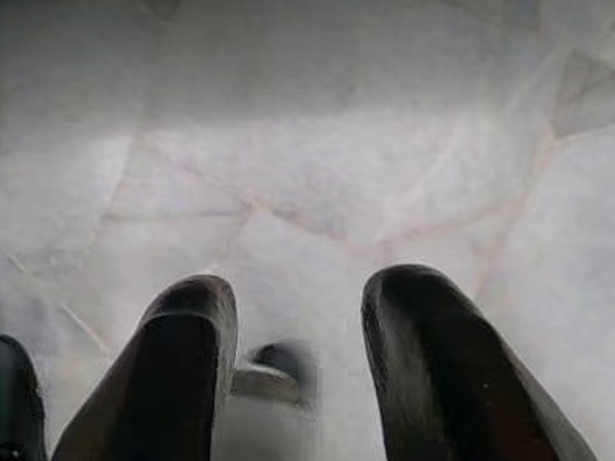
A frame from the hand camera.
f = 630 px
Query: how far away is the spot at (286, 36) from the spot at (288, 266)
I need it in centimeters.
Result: 23.8 centimeters.
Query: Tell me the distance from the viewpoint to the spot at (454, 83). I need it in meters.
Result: 0.666 meters.
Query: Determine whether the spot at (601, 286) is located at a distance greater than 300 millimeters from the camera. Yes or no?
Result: Yes.
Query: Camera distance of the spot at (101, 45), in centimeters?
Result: 64.0 centimeters.
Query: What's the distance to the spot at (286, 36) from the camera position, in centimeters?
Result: 65.5 centimeters.
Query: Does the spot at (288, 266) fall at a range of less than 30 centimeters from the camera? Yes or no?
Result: No.
